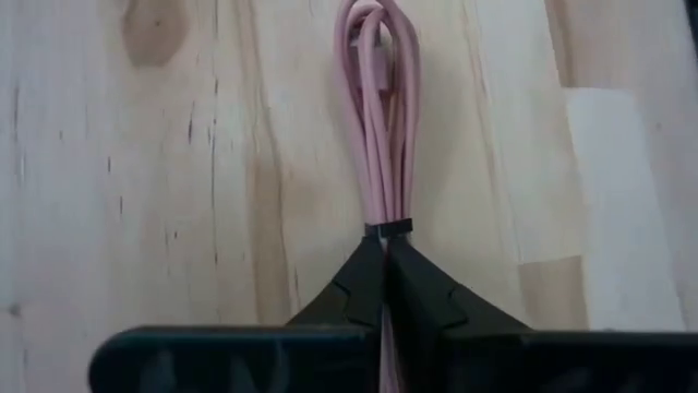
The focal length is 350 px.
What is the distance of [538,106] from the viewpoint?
115mm

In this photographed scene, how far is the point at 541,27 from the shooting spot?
0.12 metres

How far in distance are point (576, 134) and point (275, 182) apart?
3.99 inches

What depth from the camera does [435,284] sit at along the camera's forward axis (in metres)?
0.07

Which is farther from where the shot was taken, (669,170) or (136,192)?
(669,170)

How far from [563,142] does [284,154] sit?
9.2 cm

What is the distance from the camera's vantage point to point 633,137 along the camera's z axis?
12.6 cm

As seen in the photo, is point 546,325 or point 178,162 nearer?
point 178,162

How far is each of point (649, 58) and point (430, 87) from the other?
97mm

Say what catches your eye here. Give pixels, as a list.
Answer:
- black tie (389,227)
- coiled pink cable (380,120)

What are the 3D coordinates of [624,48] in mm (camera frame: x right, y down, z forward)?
(101, -56, 129)

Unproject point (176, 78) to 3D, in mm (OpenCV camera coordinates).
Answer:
(-43, -30, 85)

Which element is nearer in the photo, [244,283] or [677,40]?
[244,283]

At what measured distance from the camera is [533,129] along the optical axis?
0.371ft

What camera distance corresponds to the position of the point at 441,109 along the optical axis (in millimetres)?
102

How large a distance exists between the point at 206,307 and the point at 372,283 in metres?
0.04

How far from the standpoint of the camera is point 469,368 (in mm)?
44

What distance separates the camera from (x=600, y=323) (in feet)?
0.37
